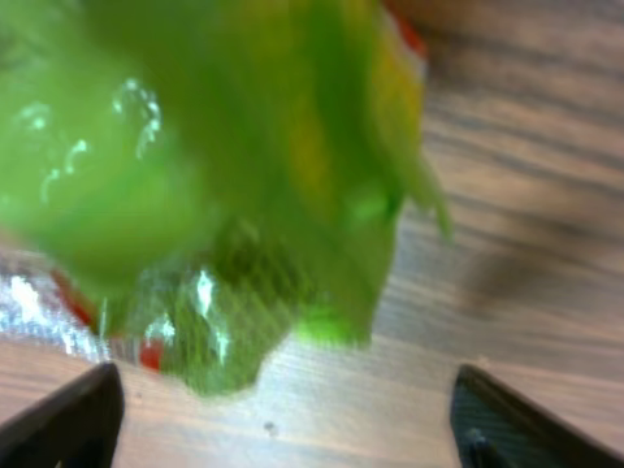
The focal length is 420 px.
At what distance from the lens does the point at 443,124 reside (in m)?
0.075

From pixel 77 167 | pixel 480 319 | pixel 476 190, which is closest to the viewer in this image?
pixel 77 167

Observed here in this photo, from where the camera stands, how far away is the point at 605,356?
0.109 meters

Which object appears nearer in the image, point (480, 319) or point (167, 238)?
point (167, 238)

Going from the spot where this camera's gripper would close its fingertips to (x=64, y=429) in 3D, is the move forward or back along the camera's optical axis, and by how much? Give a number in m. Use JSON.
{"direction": "back", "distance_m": 0.026}

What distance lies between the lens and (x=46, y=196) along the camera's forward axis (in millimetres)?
62

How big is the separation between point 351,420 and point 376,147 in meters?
0.116

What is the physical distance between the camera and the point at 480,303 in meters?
0.102

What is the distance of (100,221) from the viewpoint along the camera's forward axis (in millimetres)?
63

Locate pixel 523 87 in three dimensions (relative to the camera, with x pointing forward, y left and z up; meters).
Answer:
(0.069, -0.034, 0.023)

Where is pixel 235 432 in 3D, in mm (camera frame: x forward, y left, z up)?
(169, 31, -80)

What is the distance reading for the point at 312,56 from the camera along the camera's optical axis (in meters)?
0.058

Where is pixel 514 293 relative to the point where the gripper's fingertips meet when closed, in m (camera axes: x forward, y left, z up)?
(0.004, -0.052, 0.021)

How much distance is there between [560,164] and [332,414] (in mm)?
110

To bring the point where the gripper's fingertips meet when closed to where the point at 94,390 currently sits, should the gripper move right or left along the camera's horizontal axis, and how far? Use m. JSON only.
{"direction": "left", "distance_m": 0.036}

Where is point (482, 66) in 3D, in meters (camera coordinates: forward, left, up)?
(0.067, -0.027, 0.026)

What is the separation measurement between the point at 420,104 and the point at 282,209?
0.103 ft

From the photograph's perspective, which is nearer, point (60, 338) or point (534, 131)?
point (534, 131)

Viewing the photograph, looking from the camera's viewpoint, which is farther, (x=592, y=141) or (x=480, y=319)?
(x=480, y=319)

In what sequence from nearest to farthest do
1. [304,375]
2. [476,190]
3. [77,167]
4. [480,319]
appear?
[77,167]
[476,190]
[480,319]
[304,375]

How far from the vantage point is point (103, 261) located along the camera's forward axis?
0.066m

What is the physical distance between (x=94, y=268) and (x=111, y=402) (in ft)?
0.120

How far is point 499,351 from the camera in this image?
0.113m

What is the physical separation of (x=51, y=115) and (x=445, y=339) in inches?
3.99

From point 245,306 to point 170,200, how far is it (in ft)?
0.065

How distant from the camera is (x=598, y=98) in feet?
0.226

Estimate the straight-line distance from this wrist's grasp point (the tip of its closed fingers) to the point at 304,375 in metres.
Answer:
0.040
